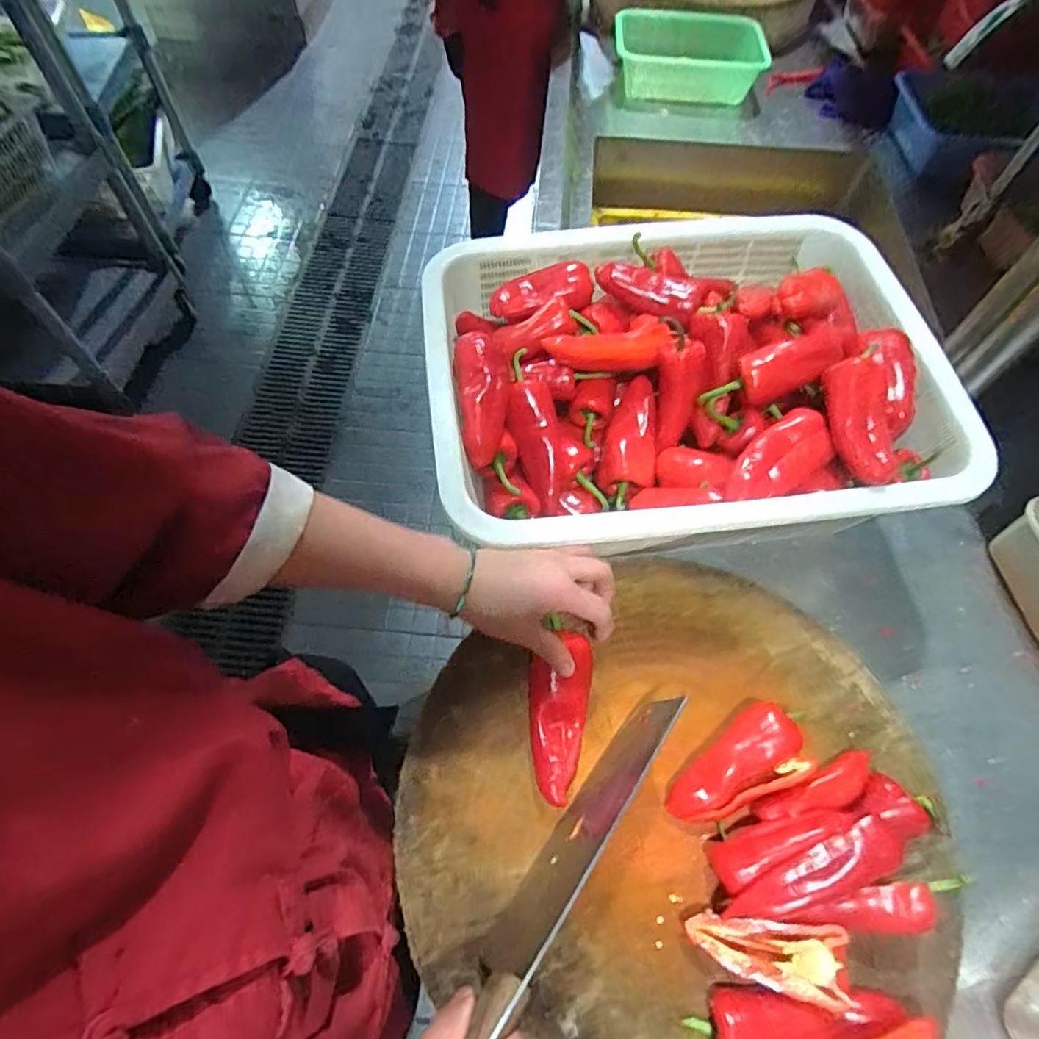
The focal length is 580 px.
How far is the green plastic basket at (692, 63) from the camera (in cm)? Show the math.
Endpoints: (615, 53), (771, 63)
Physical size ≈ 29.3 cm
Size in pixels = √((771 - 615)² + (63 - 53)²) = 156 px
Distance from the camera = focal length · physical size / size in pixels = 580 · 29.3 / 156 = 108.9 cm
